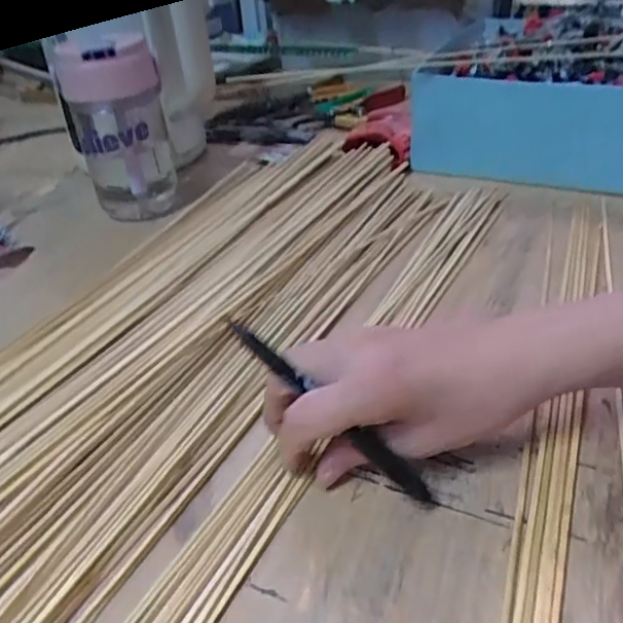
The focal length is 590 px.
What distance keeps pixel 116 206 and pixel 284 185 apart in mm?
165

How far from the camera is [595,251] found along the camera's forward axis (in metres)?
0.47

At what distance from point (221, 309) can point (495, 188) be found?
1.049ft

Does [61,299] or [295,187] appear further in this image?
[295,187]

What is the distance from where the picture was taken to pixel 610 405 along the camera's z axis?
343 mm

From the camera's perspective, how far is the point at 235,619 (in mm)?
258

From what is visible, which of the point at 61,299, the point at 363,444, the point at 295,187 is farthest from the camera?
the point at 295,187

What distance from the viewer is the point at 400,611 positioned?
256mm

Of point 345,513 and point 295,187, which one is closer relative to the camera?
point 345,513

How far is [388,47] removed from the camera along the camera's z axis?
0.89 metres

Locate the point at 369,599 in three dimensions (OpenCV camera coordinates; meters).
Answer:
(0.026, 0.127, 0.262)

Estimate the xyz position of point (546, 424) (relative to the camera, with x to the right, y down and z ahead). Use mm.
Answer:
(131, 63, 331)

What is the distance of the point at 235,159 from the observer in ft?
2.37

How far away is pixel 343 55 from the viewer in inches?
32.71

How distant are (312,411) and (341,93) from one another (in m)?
0.69

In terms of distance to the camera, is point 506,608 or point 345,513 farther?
point 345,513

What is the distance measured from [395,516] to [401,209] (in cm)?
32.0

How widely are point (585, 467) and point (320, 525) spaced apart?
0.465 ft

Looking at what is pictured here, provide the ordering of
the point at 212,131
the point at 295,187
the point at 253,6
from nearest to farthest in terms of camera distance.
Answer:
the point at 295,187
the point at 212,131
the point at 253,6

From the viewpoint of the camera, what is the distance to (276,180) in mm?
567

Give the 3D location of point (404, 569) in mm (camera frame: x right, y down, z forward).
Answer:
(43, 118, 272)

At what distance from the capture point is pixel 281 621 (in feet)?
0.84

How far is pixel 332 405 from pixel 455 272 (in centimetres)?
23.1
